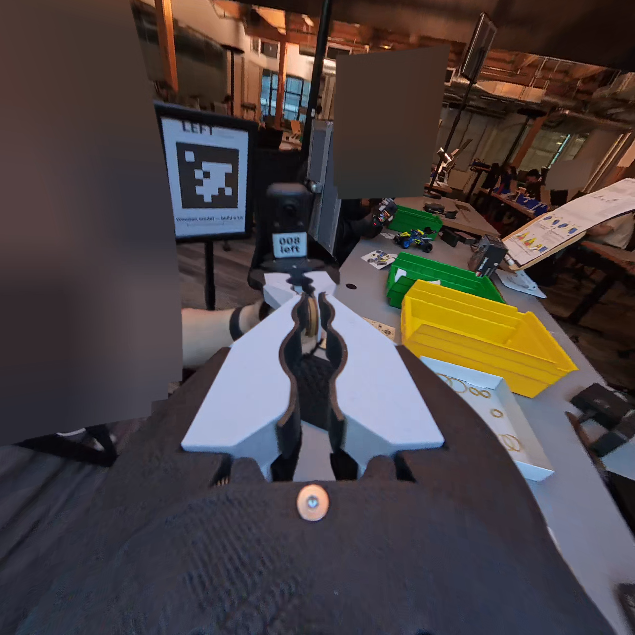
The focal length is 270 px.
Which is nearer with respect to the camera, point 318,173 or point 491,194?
point 318,173

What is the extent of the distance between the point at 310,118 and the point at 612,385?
2.752 metres

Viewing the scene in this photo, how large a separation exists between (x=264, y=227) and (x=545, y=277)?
13.070 ft

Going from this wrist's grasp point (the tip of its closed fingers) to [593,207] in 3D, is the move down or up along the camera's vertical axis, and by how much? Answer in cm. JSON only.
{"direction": "up", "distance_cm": 38.4}

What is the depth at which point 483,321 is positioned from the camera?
0.676 metres

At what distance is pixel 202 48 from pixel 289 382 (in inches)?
281.76

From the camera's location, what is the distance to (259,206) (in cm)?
114.8

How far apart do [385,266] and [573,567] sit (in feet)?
2.696

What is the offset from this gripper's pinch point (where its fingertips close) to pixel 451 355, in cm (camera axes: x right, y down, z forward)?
(26.9, 8.9, 38.0)

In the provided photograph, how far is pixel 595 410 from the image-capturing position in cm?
51.9

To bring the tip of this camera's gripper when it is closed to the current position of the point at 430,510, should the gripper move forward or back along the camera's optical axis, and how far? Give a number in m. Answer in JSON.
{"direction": "back", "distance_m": 0.104}

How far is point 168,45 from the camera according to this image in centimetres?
441.4

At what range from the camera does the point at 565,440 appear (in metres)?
0.472

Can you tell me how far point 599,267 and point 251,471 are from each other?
3.435 meters

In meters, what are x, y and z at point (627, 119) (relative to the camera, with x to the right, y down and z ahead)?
(5.306, -3.393, 4.559)

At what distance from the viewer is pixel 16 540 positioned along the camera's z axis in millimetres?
241

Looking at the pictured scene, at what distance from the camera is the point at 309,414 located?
39.7 cm

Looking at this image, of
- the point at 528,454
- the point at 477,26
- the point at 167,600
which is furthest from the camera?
the point at 477,26

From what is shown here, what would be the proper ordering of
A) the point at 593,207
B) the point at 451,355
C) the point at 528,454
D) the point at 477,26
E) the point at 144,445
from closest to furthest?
the point at 144,445, the point at 528,454, the point at 451,355, the point at 593,207, the point at 477,26

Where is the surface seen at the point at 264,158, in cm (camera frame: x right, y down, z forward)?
(-23.2, -69.2, 115.8)

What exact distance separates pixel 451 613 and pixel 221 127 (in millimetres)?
809

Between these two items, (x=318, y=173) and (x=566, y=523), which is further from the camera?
(x=318, y=173)

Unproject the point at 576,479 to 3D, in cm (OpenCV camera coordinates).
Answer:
(40.1, 25.1, 41.2)

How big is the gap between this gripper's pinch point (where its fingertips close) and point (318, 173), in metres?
0.706

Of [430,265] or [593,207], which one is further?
[593,207]

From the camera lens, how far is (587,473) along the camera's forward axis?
16.76 inches

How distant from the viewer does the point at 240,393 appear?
7.8cm
